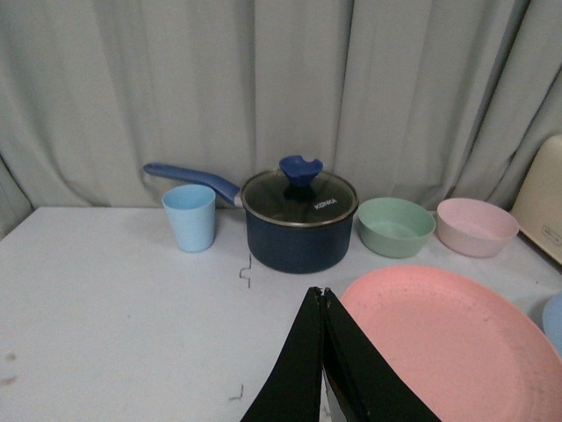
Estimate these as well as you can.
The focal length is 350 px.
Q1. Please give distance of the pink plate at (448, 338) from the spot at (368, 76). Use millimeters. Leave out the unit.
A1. 348

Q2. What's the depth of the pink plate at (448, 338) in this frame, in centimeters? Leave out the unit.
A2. 39.6

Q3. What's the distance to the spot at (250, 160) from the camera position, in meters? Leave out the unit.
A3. 0.565

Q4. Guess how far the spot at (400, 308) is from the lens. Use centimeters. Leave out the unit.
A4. 43.2

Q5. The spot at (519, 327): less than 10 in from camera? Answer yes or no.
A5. No.

